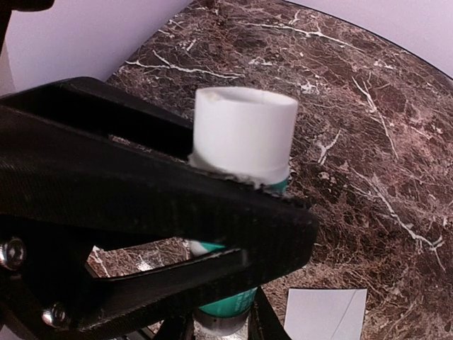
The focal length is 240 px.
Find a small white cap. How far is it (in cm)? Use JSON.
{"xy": [244, 124], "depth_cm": 4.7}
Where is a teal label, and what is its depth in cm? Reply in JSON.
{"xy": [230, 307], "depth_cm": 7.2}
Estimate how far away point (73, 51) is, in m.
0.42
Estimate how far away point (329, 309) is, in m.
0.26
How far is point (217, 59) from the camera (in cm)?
44.4
